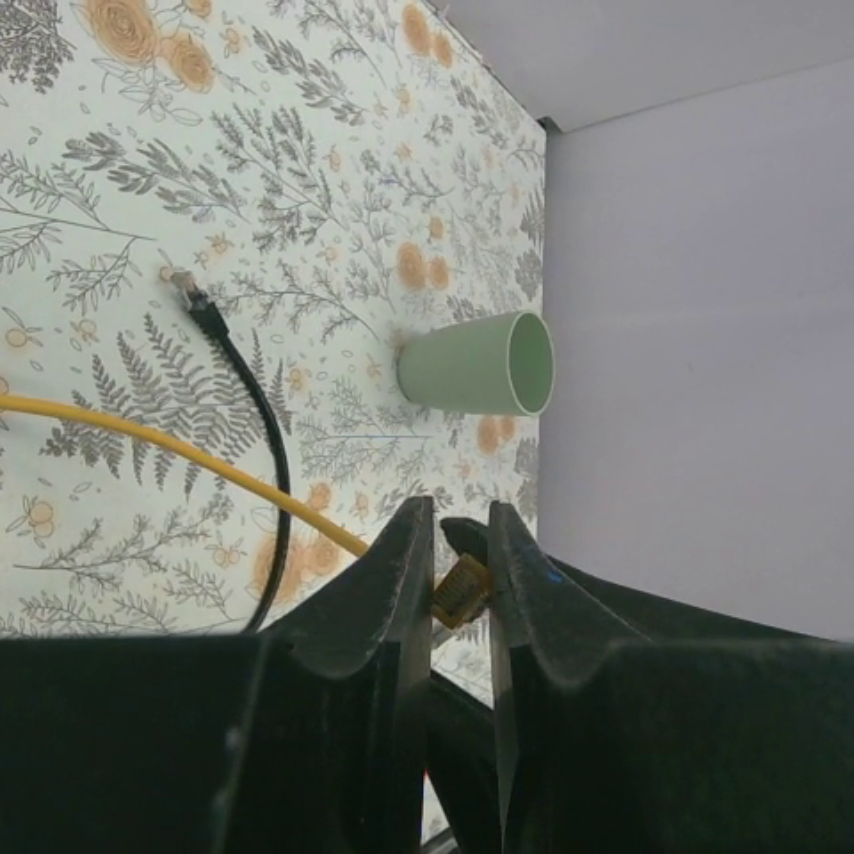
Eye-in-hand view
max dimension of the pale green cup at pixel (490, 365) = 11.9 centimeters
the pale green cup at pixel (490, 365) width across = 6.9 centimeters
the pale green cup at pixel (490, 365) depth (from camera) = 49.1 centimeters
